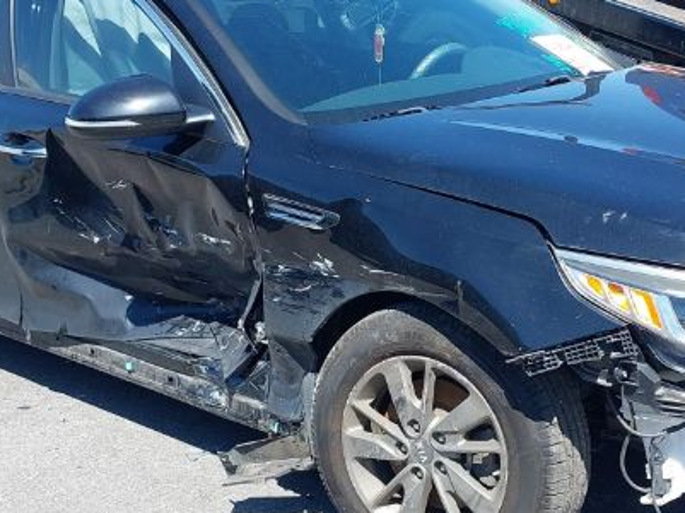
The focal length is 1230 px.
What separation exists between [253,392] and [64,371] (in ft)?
5.49

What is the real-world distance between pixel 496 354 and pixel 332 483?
0.73 metres

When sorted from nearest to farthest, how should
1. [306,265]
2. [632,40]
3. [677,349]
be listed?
[677,349] → [306,265] → [632,40]

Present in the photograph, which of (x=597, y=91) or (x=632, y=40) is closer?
(x=597, y=91)

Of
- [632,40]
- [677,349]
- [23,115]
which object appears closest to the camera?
[677,349]

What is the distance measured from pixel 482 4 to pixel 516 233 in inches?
69.5

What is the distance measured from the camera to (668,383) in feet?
9.15

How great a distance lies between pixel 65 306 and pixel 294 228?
1187 millimetres

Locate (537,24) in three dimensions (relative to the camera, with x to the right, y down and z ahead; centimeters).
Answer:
(72, -86, 455)

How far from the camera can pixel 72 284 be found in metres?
4.19

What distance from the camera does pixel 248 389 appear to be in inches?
146

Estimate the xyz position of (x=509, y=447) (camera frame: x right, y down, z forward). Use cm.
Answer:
(42, 48, 307)

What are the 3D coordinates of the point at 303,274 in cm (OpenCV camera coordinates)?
(-11, 5, 342)

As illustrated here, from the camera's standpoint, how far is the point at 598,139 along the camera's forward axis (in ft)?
10.9

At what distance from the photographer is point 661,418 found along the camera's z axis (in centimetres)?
282

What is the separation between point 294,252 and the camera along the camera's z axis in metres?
3.43

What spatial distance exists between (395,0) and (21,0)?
135 centimetres

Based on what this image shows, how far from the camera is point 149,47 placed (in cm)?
391

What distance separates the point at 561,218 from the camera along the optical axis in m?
2.94

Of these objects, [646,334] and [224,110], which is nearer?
[646,334]

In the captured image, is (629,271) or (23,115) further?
(23,115)

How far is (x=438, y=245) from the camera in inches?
121

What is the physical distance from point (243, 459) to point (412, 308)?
0.76m
